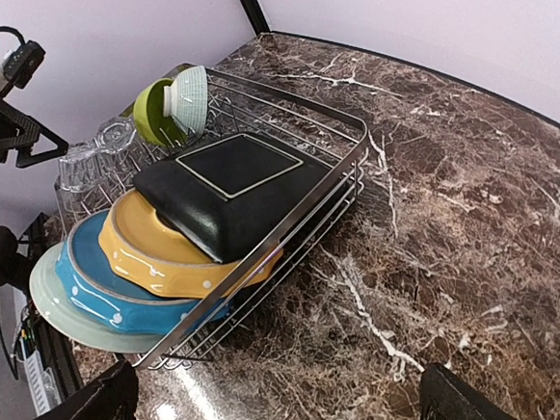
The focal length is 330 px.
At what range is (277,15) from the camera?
2.313 feet

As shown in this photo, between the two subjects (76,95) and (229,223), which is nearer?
(229,223)

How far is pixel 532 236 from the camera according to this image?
279mm

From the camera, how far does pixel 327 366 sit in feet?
0.944

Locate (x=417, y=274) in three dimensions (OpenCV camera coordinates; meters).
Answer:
(0.138, 0.064, 0.308)

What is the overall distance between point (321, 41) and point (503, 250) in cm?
53.5

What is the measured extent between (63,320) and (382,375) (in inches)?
11.35

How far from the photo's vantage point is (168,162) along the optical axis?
0.351m

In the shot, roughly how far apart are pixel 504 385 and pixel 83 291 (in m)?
0.375

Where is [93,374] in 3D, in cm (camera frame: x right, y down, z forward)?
(-25.5, 22.2, 36.1)

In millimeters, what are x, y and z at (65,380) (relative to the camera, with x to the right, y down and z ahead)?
(-314, 246, 366)

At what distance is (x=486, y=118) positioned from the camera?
38.1cm

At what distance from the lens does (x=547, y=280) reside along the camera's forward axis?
9.82 inches

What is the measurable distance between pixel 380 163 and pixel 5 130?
1.485 feet

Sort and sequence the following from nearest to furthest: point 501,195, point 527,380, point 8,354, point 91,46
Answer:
point 527,380 < point 501,195 < point 8,354 < point 91,46

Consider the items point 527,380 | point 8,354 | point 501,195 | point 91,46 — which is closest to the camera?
point 527,380

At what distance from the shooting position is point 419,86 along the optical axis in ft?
1.494

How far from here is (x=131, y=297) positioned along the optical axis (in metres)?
0.243

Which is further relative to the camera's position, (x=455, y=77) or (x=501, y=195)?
(x=455, y=77)

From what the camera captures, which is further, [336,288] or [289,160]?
[289,160]

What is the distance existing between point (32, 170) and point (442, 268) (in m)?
0.786

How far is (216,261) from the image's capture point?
0.273 m

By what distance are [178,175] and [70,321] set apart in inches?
7.01
